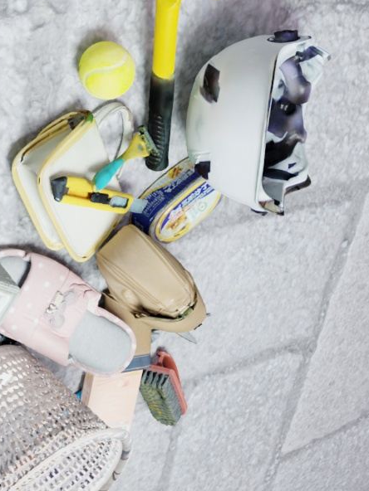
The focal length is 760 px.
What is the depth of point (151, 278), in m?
0.947
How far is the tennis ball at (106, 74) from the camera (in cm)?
87.3
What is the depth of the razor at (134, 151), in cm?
91.9
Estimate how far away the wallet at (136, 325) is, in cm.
110.1
